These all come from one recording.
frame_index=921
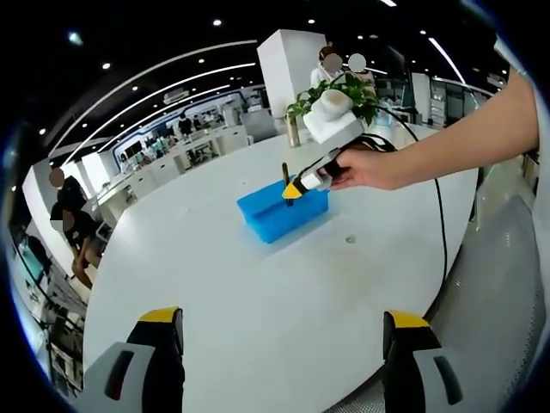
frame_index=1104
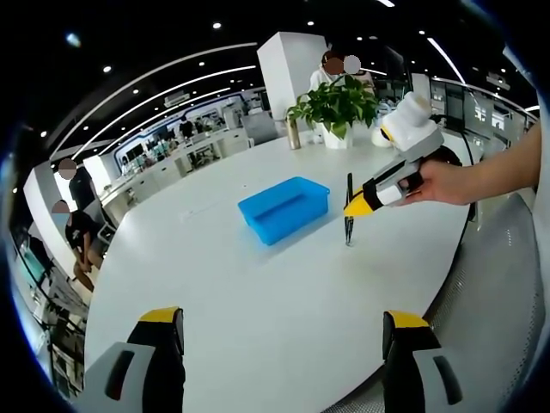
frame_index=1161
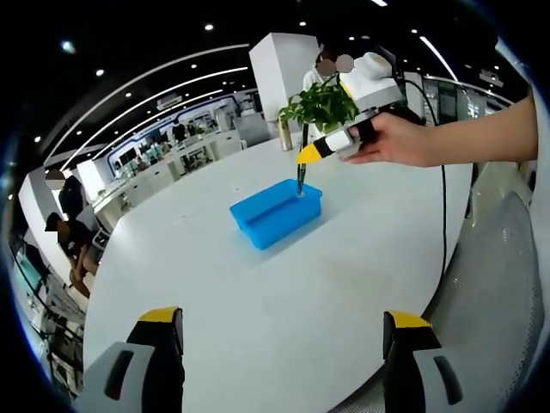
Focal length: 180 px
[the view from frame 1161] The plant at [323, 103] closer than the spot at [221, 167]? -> Yes
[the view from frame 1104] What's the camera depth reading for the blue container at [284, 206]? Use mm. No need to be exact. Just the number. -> 438
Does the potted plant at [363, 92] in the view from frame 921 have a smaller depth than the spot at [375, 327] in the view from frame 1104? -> No
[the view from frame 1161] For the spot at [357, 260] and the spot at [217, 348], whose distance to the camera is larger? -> spot at [357, 260]
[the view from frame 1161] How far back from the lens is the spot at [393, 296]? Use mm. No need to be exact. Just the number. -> 206
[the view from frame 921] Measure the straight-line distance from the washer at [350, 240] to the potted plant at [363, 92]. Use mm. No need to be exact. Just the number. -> 622
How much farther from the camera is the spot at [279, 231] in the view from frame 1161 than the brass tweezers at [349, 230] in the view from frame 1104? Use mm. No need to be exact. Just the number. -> 56
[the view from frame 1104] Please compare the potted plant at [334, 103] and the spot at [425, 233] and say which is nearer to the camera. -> spot at [425, 233]
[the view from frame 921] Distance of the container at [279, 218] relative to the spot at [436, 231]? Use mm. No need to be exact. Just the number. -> 317
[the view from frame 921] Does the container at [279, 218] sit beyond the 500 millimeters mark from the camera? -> No
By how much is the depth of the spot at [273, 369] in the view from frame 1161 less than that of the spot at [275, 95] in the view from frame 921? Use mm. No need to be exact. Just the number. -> 2617
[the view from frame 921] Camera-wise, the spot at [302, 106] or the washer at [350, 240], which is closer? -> washer at [350, 240]
